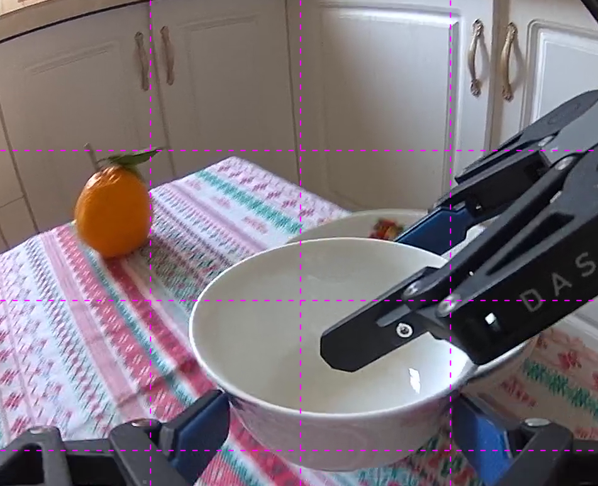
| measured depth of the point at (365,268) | 19.8 centimetres. |
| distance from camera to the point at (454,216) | 19.7 centimetres. |
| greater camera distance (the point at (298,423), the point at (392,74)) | The point at (392,74). |
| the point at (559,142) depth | 14.8 centimetres. |
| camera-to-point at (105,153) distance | 103.6 centimetres. |
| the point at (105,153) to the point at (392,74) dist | 67.5 centimetres. |
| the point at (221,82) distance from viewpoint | 114.2 centimetres. |
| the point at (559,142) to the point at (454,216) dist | 6.1 centimetres. |
